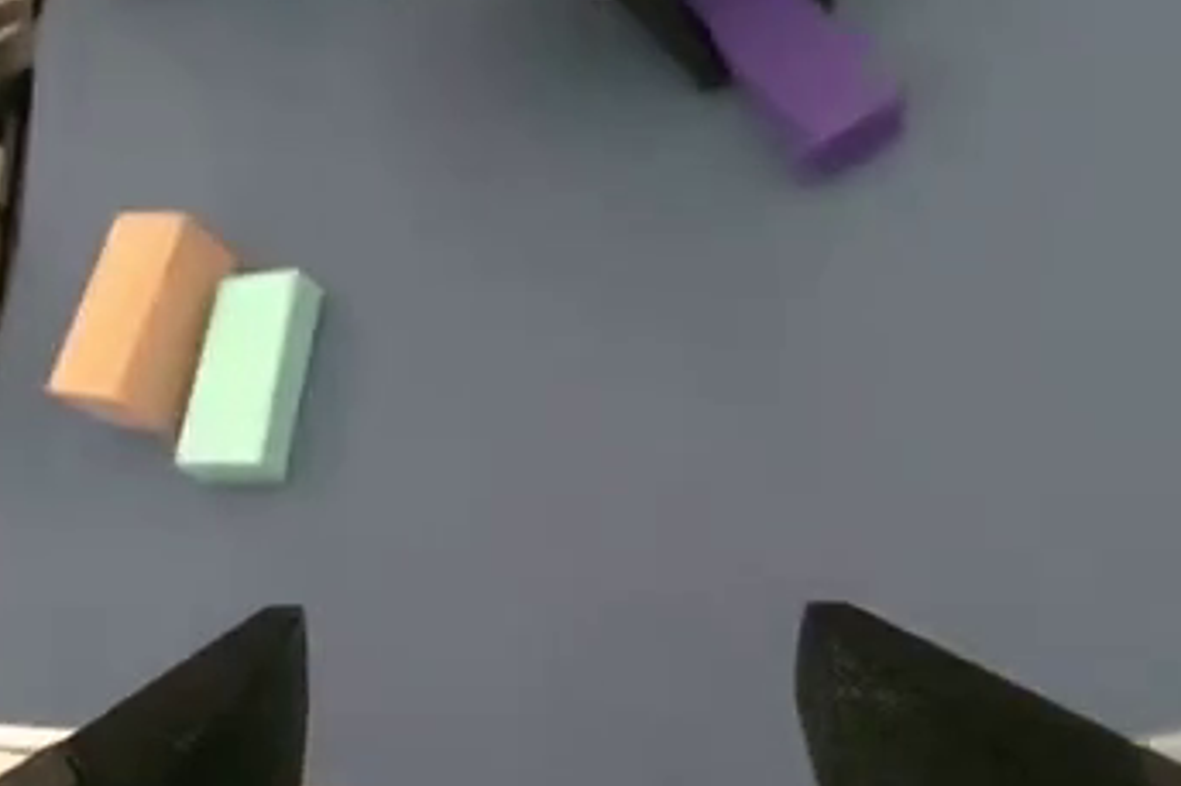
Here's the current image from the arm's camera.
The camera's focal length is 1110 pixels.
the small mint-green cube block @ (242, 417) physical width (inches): 1.2
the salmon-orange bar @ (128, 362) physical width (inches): 1.4
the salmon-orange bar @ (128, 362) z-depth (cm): 31.9
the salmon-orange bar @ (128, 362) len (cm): 6.5
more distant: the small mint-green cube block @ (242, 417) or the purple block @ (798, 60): small mint-green cube block
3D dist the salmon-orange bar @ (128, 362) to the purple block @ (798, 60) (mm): 196
